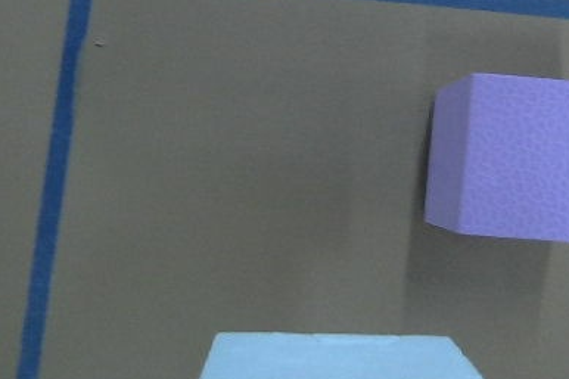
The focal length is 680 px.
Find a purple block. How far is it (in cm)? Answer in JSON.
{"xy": [528, 152], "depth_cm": 25.2}
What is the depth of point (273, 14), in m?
0.314
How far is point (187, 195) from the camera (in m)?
0.310
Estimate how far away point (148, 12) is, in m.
0.313
